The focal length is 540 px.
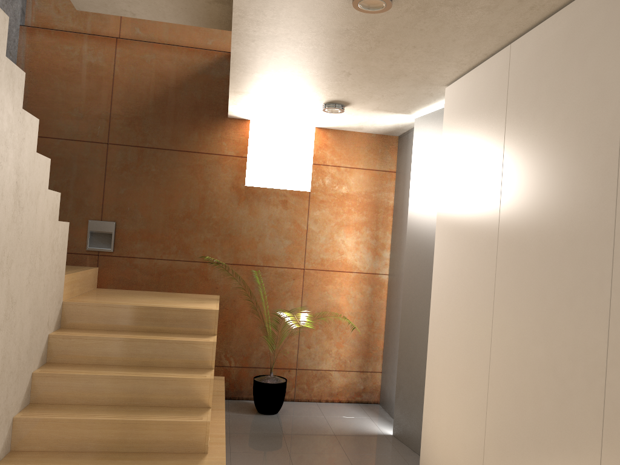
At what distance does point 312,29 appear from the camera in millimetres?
2729

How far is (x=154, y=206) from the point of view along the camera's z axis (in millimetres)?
4722

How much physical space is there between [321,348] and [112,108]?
9.29ft

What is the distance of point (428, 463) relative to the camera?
10.7 feet

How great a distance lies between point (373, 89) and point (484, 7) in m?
1.37

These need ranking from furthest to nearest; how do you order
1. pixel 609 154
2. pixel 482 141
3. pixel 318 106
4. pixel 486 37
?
pixel 318 106 > pixel 482 141 > pixel 486 37 > pixel 609 154

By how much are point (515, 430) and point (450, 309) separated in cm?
88

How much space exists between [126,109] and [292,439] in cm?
308

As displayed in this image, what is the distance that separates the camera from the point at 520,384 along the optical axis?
7.78 ft

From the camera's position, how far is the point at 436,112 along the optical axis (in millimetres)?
3968

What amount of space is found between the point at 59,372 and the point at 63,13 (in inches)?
126

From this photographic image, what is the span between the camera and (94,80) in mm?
4655

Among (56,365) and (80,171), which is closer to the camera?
(56,365)

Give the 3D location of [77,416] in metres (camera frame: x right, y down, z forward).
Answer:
(-1.30, 1.02, 2.99)

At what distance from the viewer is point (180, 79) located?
4773 millimetres

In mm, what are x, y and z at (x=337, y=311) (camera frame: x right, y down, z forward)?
(255, 732, 4975)

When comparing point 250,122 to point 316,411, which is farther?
point 250,122

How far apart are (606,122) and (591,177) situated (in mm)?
205

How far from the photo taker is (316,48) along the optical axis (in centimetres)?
298

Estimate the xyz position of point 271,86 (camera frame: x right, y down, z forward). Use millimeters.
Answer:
(-271, -1028, 3790)

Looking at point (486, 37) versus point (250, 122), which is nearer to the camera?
point (486, 37)

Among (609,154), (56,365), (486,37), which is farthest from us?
(56,365)

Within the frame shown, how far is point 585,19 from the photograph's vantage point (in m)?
2.12
